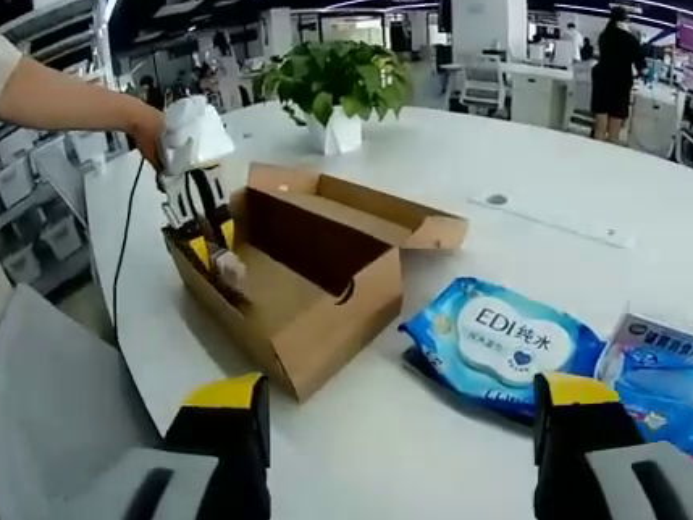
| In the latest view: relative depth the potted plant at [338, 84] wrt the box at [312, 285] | 26.8 centimeters |
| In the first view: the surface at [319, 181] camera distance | 60.3 centimeters |
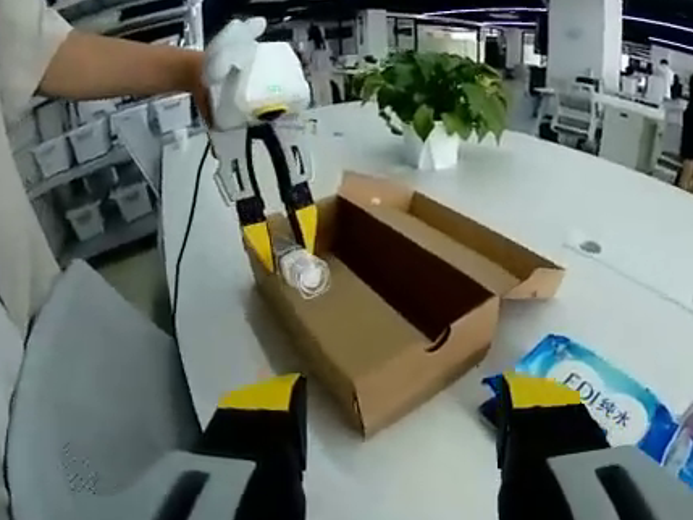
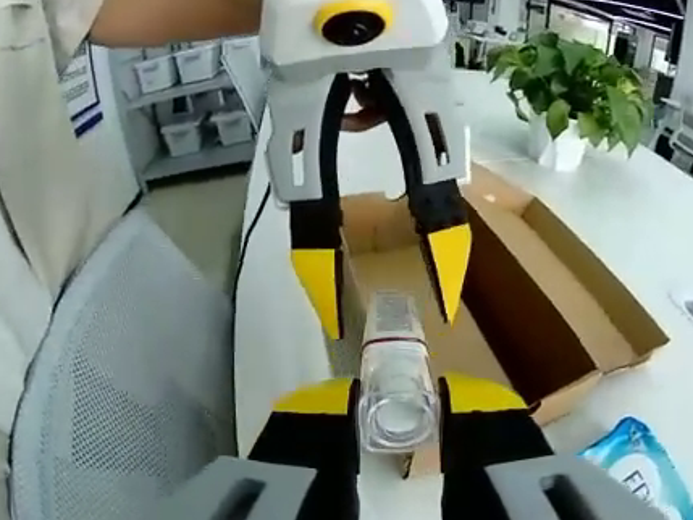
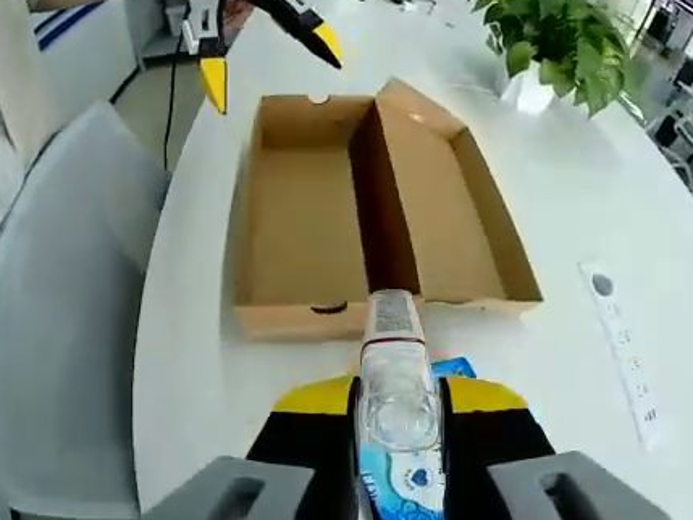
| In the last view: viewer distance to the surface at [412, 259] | 28.9 centimeters |
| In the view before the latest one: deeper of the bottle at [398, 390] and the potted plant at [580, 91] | The potted plant |
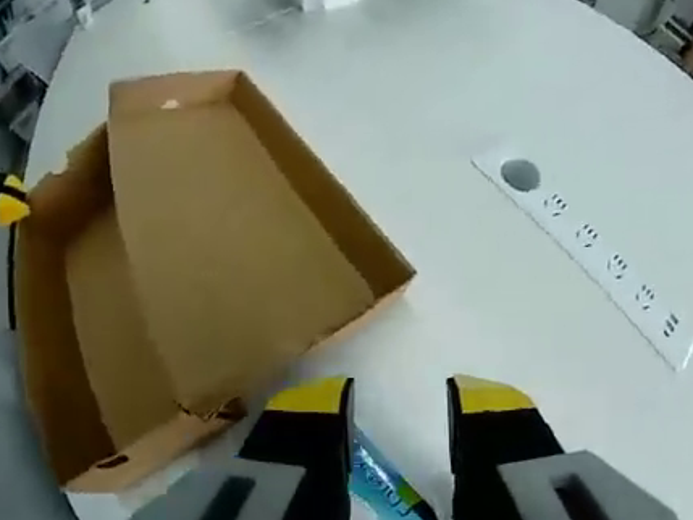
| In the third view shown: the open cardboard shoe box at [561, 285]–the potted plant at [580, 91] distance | 40.2 centimeters |
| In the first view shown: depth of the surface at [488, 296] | 31.4 centimeters |
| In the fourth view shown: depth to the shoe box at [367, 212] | 41.6 centimeters |
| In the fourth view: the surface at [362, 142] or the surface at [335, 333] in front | The surface at [335, 333] |
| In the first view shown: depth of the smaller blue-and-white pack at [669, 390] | 15.8 centimeters |
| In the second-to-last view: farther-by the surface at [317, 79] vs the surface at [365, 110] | 16.6 centimeters |
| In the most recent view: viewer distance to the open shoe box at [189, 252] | 21.4 centimeters |
